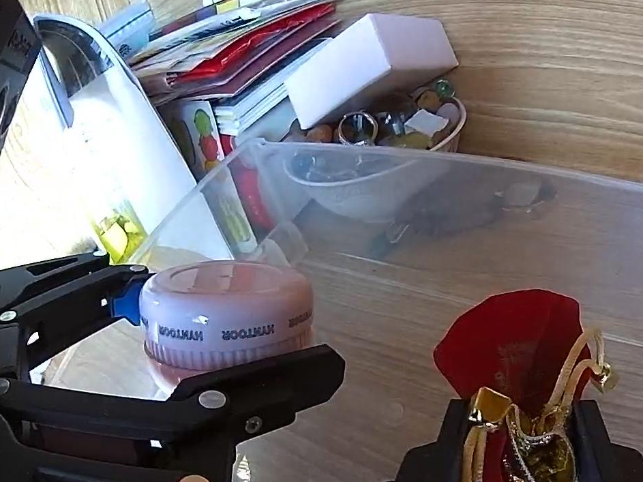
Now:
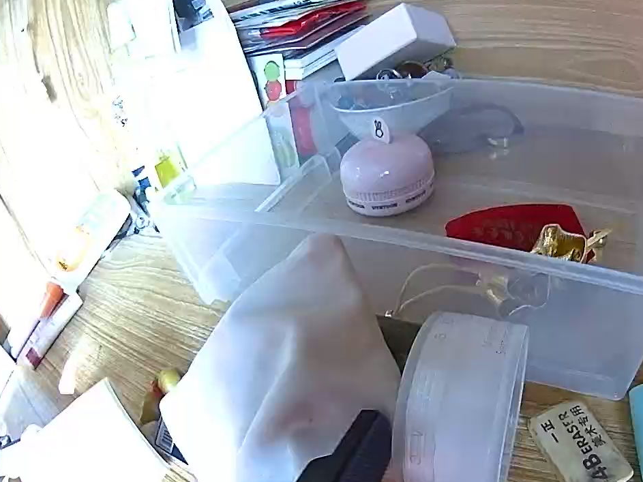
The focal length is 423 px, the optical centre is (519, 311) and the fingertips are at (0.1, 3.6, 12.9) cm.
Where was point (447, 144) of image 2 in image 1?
[445, 215]
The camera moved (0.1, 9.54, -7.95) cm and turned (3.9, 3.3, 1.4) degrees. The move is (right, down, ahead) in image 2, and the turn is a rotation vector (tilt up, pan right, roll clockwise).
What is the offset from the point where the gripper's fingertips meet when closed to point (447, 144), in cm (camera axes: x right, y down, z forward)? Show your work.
Same point in image 1: (445, 215)
Lens distortion: too large to triangulate
Depth by eye ≈ 27.6 cm
Right of the camera ≈ -5.0 cm
Down from the camera ≈ -11.6 cm
Offset = (right, down, depth) − fingertips = (-5.0, -11.6, 27.6) − (0.1, 3.6, 12.9) = (-5.1, -15.2, 14.7) cm
Between the fingers? no
